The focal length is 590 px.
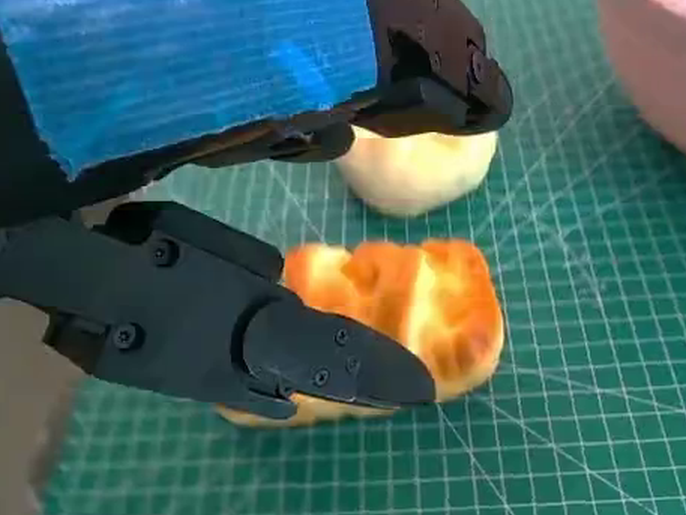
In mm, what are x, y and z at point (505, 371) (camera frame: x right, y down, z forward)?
(61, 43, 217)

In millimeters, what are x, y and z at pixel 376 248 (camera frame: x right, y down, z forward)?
(12, -3, 204)

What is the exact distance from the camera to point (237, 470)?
0.696ft

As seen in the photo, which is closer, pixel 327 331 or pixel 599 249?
pixel 327 331

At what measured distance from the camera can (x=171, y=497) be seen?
0.21m

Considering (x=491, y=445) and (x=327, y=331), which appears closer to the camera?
(x=327, y=331)

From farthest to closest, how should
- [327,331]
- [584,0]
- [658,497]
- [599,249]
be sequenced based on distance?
[584,0] > [599,249] > [658,497] > [327,331]

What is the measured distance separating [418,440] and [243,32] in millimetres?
173

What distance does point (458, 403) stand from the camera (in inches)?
8.38

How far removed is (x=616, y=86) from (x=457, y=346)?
0.651 ft

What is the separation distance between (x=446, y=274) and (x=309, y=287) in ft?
0.15

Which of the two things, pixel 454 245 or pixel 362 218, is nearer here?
pixel 454 245

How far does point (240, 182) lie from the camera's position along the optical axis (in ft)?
0.98

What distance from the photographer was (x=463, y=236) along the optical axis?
0.26 meters

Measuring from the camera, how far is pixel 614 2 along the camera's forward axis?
0.696ft

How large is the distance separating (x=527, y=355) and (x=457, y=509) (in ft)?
0.21

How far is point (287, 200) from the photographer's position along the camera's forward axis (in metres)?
0.29

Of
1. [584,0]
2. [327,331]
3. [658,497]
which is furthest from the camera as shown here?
[584,0]

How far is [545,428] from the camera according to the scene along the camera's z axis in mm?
202

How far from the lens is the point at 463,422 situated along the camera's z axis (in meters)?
0.21

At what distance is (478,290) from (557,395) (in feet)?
0.17

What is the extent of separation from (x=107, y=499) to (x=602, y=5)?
26.5cm

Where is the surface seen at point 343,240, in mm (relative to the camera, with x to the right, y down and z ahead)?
(0, -7, 268)
